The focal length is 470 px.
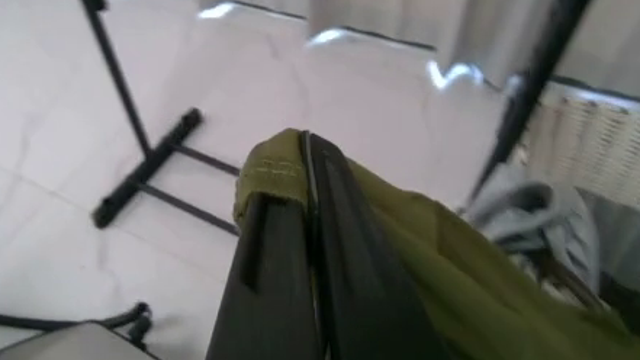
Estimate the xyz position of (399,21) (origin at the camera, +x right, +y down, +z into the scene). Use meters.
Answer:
(0.228, -0.464, 1.398)

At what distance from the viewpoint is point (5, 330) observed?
2.932 ft

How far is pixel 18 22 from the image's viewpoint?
1.545 meters

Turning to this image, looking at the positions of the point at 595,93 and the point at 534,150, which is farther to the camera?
the point at 595,93

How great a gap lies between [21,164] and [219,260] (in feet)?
2.070

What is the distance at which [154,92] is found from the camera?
4.350 ft

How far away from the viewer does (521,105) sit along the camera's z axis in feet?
1.868

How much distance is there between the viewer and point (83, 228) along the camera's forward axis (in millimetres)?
1037

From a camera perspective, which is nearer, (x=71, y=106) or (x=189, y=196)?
(x=189, y=196)

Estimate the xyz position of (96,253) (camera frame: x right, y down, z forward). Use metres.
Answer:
(-0.498, 0.165, 1.001)

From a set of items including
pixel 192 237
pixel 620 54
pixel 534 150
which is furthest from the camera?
pixel 620 54

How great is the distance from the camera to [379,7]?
1392 mm

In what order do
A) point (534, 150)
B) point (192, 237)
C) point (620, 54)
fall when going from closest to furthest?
1. point (534, 150)
2. point (192, 237)
3. point (620, 54)

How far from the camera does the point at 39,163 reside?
115.6 centimetres

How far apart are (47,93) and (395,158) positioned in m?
1.033

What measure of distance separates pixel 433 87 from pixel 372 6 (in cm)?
30.3

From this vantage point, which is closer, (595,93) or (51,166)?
(51,166)

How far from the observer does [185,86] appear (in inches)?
52.81

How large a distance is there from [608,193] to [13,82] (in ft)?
5.054

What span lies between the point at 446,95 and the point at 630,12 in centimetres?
43.2

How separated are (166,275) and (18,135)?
657mm

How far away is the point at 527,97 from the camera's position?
0.558 meters

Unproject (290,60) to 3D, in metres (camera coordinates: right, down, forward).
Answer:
(-0.091, -0.362, 1.416)
